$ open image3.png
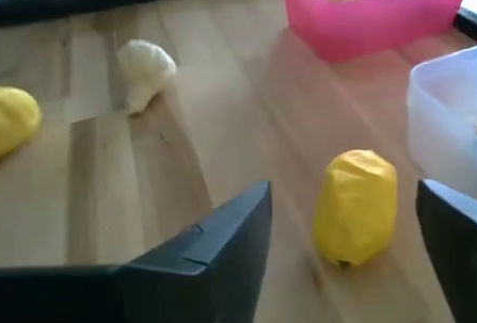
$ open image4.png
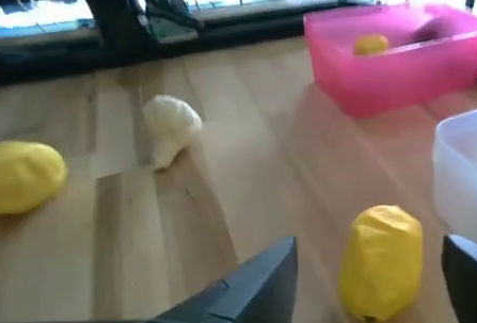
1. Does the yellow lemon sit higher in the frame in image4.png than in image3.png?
no
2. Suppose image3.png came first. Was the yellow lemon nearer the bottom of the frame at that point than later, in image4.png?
no
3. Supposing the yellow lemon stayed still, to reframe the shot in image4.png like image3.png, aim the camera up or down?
down
